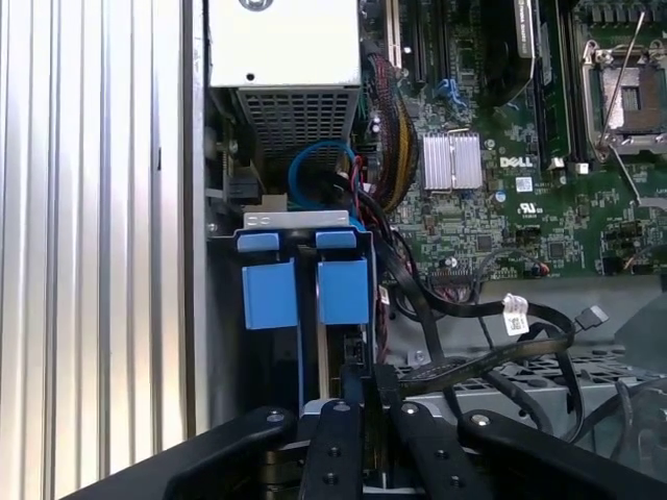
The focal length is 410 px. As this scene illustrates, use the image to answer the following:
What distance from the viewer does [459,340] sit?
0.320 meters

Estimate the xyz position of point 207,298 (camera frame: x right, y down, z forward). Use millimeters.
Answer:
(-50, 17, 162)

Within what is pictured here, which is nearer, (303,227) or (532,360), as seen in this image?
(303,227)

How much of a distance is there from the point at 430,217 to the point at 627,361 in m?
0.165

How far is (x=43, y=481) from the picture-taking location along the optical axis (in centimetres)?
30.4

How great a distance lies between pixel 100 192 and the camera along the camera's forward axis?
1.061ft

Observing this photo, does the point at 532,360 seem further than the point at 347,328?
Yes

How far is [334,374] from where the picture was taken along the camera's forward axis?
17.5 cm

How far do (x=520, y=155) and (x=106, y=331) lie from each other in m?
0.350

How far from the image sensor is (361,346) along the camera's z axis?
175 mm

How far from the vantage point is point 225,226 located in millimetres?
182

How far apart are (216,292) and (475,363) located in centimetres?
11.9

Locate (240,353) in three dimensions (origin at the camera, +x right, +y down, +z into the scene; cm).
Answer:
(-5.3, 5.6, 23.2)

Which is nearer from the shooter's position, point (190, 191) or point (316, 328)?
point (190, 191)

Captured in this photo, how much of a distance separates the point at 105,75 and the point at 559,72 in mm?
354

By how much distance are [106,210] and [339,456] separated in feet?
1.001

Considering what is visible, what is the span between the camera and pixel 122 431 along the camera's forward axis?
31.1 cm

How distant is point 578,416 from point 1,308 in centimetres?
40.0

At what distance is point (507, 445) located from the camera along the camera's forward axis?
9.5 centimetres

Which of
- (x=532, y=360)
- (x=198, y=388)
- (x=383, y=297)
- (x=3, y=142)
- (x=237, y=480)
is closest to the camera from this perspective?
(x=237, y=480)

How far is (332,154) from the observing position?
0.801 ft

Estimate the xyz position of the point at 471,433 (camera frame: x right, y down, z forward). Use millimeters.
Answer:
(34, 44, 101)

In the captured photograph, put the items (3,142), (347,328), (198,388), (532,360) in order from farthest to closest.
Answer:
(3,142), (532,360), (347,328), (198,388)
